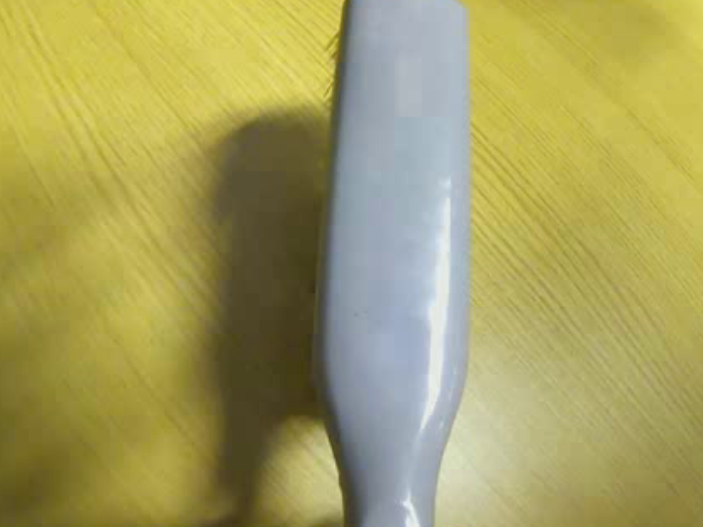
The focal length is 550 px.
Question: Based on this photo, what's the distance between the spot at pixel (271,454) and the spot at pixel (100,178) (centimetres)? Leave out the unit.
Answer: 11.8

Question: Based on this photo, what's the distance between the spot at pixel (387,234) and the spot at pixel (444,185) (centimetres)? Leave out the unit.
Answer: 1.7

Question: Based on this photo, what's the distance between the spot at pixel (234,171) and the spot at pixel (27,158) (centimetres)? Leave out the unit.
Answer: 8.1

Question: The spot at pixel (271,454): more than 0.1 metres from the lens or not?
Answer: Yes

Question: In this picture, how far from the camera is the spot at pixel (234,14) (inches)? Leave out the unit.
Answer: 8.0

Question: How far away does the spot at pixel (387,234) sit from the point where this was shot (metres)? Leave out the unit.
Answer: 0.105

